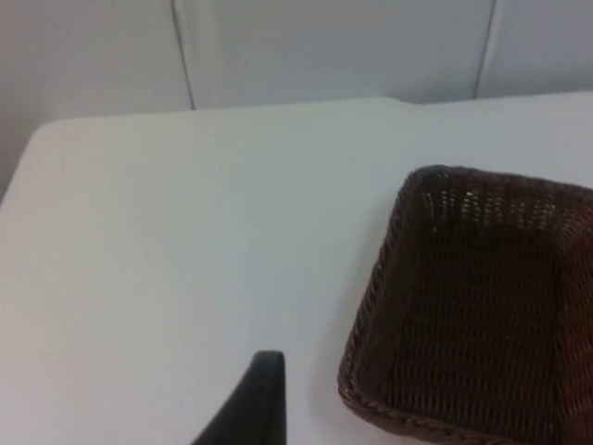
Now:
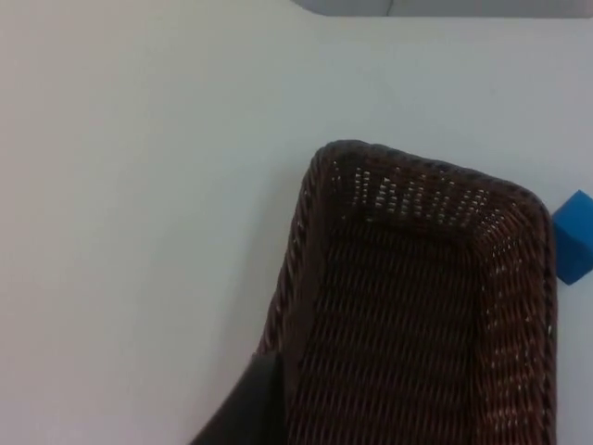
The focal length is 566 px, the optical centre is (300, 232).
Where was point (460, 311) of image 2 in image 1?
[544, 294]
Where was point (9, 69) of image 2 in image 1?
[189, 149]
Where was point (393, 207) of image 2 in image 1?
[477, 217]
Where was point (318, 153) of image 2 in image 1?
[409, 176]
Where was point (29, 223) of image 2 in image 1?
[200, 238]
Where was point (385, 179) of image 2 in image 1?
[468, 193]
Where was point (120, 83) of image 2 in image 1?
[264, 153]
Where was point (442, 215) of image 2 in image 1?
[521, 220]
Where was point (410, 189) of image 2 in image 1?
[489, 199]
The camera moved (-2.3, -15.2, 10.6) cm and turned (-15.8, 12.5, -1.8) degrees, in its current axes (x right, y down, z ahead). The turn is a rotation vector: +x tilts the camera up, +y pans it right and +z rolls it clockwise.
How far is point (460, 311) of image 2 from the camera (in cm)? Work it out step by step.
Match in image 1: (544, 294)
Lens distortion: small
Without the rotation = (544, 294) rotated by (15.8, -12.5, 1.8) degrees = (409, 143)
Disparity in y = 143 - 311 = -168 px
Pixels from centre = 143 - 232 = -89 px
Depth = (focal length * move down - pixels from centre * move ahead) / disparity = (566 * (-15.2) - (-89) * 10.6) / (-168) = (-8603.2 - (-943.4)) / (-168) = -7659.8 / (-168) = 45.6 cm
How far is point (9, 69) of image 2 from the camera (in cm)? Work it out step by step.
Match in image 1: (189, 149)
Lens distortion: small
Without the rotation = (189, 149) rotated by (15.8, -12.5, 1.8) degrees = (41, -42)
Disparity in y = -42 - 69 = -111 px
Pixels from centre = -42 - 232 = -274 px
Depth = (focal length * move down - pixels from centre * move ahead) / disparity = (566 * (-15.2) - (-274) * 10.6) / (-111) = (-8603.2 - (-2904.4)) / (-111) = -5698.8 / (-111) = 51.3 cm
